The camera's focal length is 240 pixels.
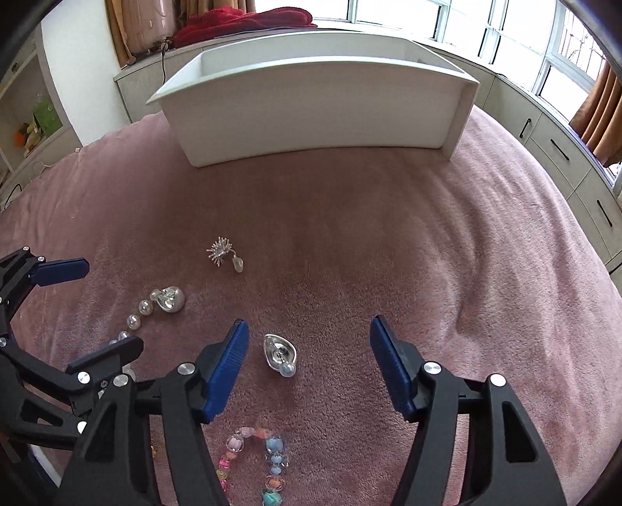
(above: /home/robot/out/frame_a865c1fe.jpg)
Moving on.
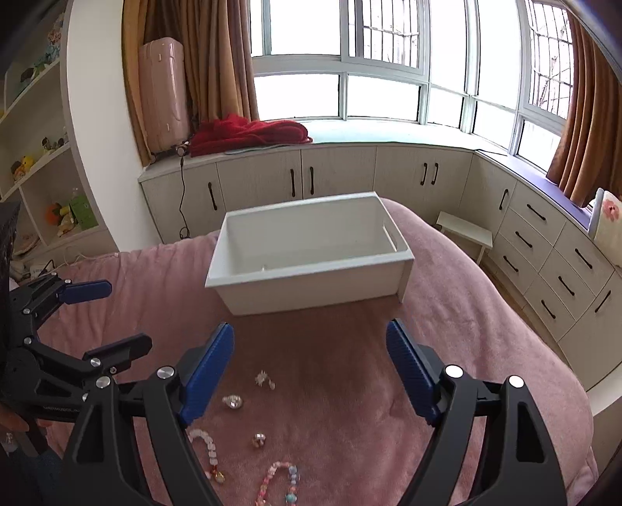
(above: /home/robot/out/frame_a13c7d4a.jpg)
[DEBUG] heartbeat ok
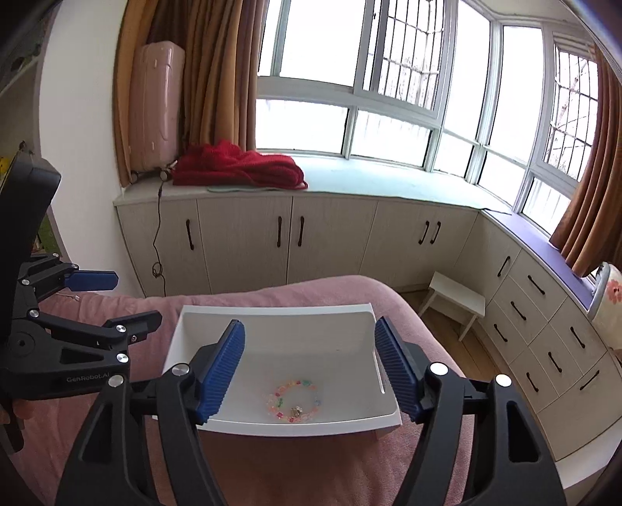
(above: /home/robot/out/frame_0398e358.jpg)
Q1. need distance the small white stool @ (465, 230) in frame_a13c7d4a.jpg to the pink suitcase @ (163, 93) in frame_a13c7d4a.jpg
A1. 165.8 centimeters

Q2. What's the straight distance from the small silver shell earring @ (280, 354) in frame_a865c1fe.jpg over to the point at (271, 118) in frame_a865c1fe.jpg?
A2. 18.8 centimeters

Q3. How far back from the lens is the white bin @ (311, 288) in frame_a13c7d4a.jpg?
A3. 34.0 centimeters

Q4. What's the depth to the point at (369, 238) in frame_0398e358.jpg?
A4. 103.8 centimeters

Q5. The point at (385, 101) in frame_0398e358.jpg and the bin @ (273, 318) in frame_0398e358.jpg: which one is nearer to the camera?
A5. The bin @ (273, 318) in frame_0398e358.jpg

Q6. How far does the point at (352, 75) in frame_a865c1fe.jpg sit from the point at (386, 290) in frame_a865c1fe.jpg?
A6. 16.6 centimeters

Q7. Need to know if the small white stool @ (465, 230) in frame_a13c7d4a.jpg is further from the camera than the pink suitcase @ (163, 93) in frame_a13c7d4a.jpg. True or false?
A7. True

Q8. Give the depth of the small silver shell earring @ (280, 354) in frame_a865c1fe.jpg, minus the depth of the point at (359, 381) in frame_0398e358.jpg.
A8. -20.7 centimeters

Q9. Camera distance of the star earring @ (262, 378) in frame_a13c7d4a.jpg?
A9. 28.4 centimeters

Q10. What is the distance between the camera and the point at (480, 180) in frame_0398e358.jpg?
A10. 161.4 centimeters

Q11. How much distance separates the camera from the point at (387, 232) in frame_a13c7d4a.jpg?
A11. 40.3 centimeters

